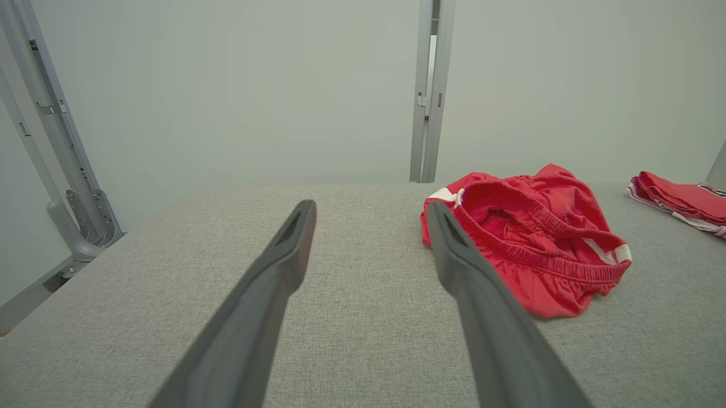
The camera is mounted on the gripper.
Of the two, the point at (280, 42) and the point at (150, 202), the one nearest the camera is the point at (280, 42).
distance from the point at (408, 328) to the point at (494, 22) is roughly 29.4 inches
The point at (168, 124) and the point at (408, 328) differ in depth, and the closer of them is the point at (408, 328).
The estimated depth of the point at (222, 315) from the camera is 2.4 inches.
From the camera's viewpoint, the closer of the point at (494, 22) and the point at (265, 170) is the point at (494, 22).
